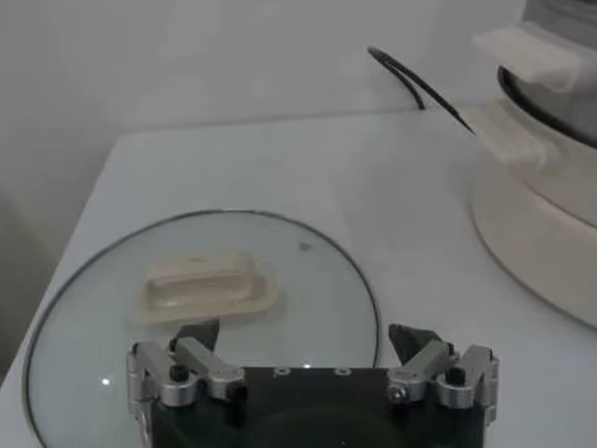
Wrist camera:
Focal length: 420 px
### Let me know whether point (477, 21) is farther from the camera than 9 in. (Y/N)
Y

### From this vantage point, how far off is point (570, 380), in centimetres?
31.0 cm

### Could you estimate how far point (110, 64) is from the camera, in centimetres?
53.6 cm

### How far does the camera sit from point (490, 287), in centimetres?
37.7 cm

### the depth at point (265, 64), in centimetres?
56.7 cm

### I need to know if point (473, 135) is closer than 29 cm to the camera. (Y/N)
N

